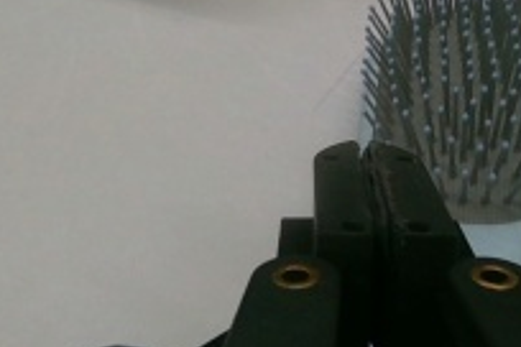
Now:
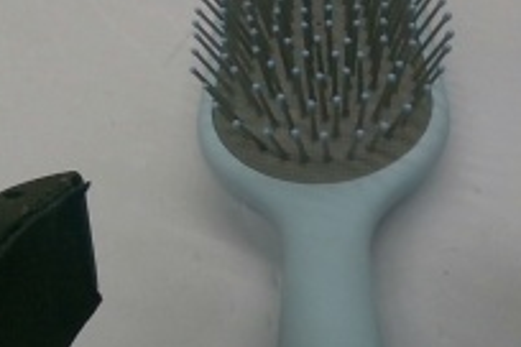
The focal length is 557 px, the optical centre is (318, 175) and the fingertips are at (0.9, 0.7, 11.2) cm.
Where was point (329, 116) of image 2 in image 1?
[490, 161]
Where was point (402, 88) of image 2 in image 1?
out of view
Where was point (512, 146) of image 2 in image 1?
out of view
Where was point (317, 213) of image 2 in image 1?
[475, 250]
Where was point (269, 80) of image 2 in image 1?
[440, 124]
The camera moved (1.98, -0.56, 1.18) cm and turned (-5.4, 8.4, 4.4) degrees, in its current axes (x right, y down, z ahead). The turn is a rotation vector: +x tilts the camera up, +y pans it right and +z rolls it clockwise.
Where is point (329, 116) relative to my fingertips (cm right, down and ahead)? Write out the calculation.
Same point in image 1: (490, 161)
Lens distortion: small
With the camera's turn undone = (490, 161) rotated by (5.4, -8.4, -4.4) degrees = (401, 100)
Parallax in x = 401 - 329 = 72 px
Pixels from centre = 401 - 318 = 83 px
Depth = (focal length * move right - pixels from centre * move ahead) / parallax = (557 * 1.98 - 83 * 1.18) / 72 = (1102.86 - 97.94) / 72 = 1004.92 / 72 = 14.0 cm
Right of the camera = (x - centre x) * depth / focal length = (329 - 318) * 14.0 / 557 = 0.3 cm
Down from the camera = (y - centre y) * depth / focal length = (116 - 175) * 14.0 / 557 = -1.5 cm
From the fingertips = (right, down, depth) - fingertips = (0.3, -1.5, 14.0) - (0.9, 0.7, 11.2) = (-0.6, -2.2, 2.8) cm
Would the fingertips close on that exact spot? no
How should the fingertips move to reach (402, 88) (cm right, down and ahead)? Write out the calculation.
Same point in image 1: out of view, so can't triangulate
Depth: about 14.7 cm
Right of the camera = (x - centre x) * depth / focal length = (402 - 318) * 14.7 / 557 = 2.2 cm
Down from the camera = (y - centre y) * depth / focal length = (88 - 175) * 14.7 / 557 = -2.3 cm
From the fingertips = (right, down, depth) - fingertips = (2.2, -2.3, 14.7) - (0.9, 0.7, 11.2) = (1.3, -3.0, 3.5) cm
Would the fingertips close on that exact spot? no
